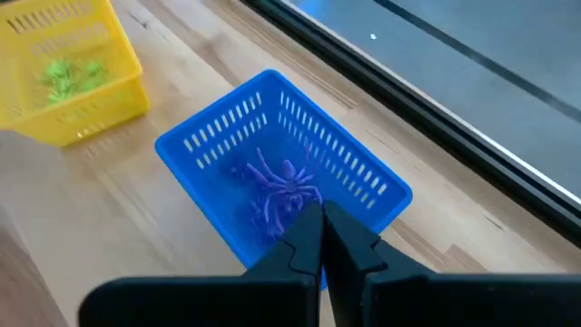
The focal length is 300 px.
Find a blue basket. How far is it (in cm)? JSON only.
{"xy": [265, 118], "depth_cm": 27.4}
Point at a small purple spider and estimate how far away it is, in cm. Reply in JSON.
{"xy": [287, 186], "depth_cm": 26.1}
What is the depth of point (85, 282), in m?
0.22
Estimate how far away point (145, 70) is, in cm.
32.3
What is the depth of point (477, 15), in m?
1.38
